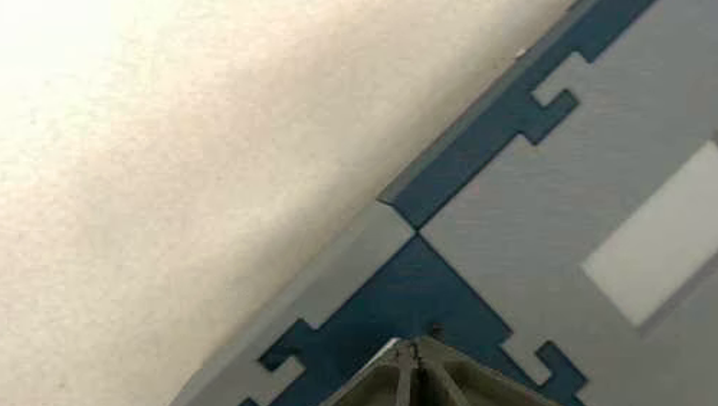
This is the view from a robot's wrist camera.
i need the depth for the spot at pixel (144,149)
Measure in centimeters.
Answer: approx. 24.6 cm
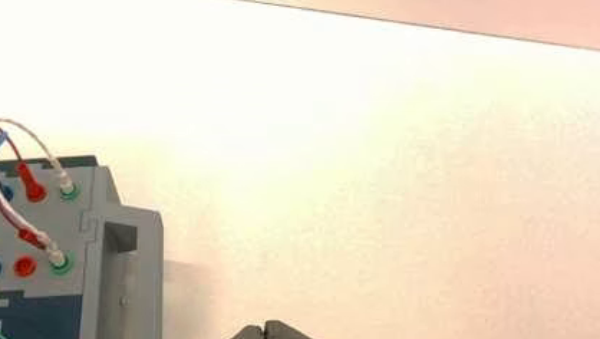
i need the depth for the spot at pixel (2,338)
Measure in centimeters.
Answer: approx. 31.2 cm
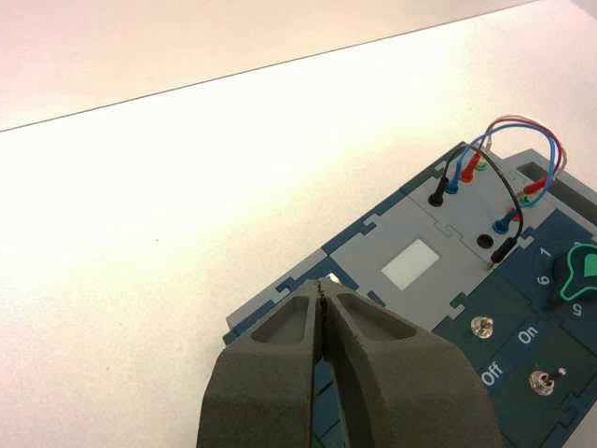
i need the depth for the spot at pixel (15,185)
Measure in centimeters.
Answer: approx. 47.7 cm
